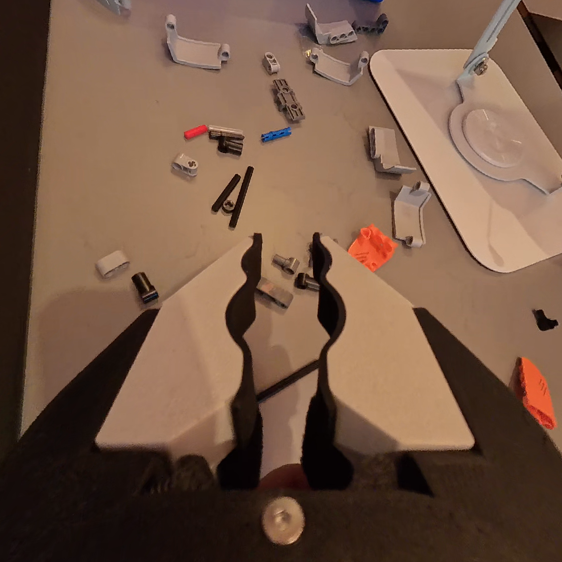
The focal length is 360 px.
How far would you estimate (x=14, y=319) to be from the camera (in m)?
0.165

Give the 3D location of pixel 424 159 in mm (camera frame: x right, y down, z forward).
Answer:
(117, -100, 287)

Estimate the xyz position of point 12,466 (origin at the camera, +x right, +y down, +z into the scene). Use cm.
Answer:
(-4.4, 3.0, 6.1)

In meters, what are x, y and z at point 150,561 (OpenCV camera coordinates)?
(-0.016, 0.035, 0.047)

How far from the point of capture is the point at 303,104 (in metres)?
0.276

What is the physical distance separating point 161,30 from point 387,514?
0.321 metres

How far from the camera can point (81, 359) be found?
0.176 m

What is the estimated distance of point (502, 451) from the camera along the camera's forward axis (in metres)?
0.062

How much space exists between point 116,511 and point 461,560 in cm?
4.6

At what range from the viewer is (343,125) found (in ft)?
0.919

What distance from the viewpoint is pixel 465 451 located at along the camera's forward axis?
0.063 metres

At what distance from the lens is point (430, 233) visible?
266 millimetres

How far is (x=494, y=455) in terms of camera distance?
0.062 metres

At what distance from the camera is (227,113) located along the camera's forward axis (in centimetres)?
25.2

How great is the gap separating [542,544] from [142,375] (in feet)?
0.237
